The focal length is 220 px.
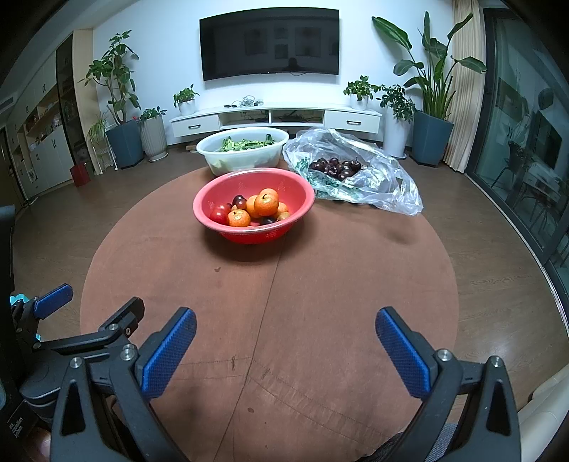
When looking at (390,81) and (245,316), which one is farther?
(390,81)

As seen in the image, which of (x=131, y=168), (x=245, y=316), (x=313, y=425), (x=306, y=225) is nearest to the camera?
(x=313, y=425)

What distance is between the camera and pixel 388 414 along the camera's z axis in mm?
151

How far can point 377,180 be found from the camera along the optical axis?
14.64 inches

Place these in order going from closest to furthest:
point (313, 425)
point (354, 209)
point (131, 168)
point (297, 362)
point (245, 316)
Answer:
point (313, 425), point (297, 362), point (245, 316), point (354, 209), point (131, 168)

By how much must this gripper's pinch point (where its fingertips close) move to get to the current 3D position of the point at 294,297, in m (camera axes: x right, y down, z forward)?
(0.010, 0.027, 0.136)

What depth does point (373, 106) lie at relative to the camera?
5.457 feet

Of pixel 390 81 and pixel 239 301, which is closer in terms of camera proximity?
pixel 239 301

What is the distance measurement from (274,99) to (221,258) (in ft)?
7.06

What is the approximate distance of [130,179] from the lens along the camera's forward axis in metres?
1.71

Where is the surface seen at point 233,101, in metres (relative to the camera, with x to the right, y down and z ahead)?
(-0.534, -1.508, 1.847)

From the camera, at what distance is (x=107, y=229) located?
1162 millimetres

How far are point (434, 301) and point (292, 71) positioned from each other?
2.24m

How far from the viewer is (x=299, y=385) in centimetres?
18.6

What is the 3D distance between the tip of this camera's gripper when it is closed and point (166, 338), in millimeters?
73

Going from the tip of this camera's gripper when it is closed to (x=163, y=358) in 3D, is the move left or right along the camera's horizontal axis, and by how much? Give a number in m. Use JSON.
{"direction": "left", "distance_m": 0.052}

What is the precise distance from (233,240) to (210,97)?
2.26 metres

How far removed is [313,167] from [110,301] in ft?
1.54

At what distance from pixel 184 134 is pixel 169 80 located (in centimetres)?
70.4

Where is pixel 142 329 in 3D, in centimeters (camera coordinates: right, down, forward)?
(-18.5, 10.8, 22.2)

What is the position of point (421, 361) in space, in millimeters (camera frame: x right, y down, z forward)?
(53, 44, 63)

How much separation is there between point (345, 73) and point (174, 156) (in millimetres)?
1979

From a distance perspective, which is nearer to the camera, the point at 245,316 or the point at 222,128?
the point at 245,316

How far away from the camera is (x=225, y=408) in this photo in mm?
165

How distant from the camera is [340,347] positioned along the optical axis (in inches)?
8.45

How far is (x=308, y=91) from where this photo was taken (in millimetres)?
1770

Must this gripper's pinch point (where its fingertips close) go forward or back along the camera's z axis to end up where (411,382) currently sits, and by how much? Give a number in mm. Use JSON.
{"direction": "back", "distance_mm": 64}
